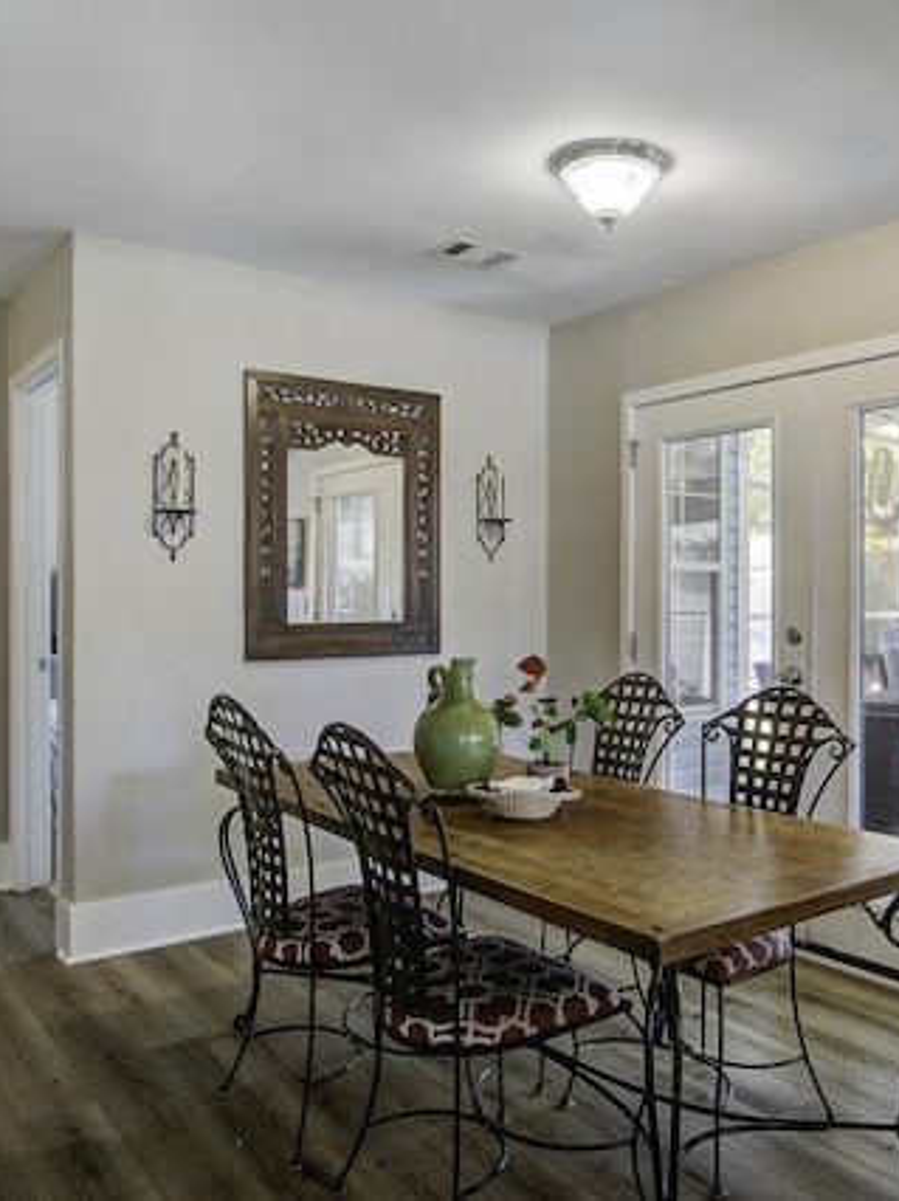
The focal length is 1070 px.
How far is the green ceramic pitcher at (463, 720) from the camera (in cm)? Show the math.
Edges: (457, 658), (457, 795)
True size ≈ 34.4 cm
Size in pixels = 795 - 658 = 137 px
Depth = focal length × true size / size in pixels = 1070 × 34.4 / 137 = 268.7 cm
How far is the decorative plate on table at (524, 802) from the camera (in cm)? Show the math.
Edges: (467, 795), (581, 795)
True size ≈ 26.3 cm
Size in pixels = 581 - 467 = 114 px
Depth = focal length × true size / size in pixels = 1070 × 26.3 / 114 = 246.9 cm
